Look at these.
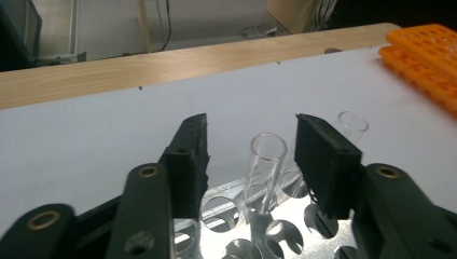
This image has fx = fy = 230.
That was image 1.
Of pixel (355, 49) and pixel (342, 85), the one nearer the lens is pixel (342, 85).
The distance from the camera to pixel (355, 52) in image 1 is 15.7 inches.
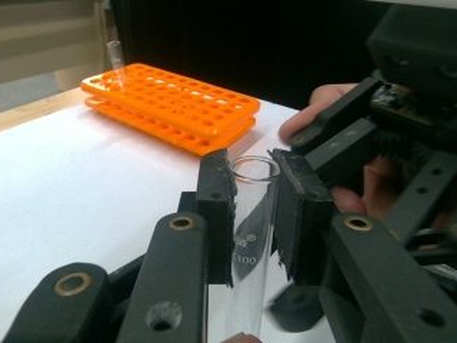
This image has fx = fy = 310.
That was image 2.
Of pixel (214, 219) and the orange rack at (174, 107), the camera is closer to pixel (214, 219).
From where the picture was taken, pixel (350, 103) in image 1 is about 12.0 inches away.
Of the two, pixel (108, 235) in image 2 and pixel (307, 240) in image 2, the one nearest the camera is pixel (307, 240) in image 2.
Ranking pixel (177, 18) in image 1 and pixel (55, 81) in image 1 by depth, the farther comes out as pixel (177, 18) in image 1.
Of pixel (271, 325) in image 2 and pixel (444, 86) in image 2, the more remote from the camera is pixel (271, 325) in image 2.
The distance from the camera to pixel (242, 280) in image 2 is 3.9 inches.
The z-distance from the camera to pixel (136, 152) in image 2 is 15.4 inches.
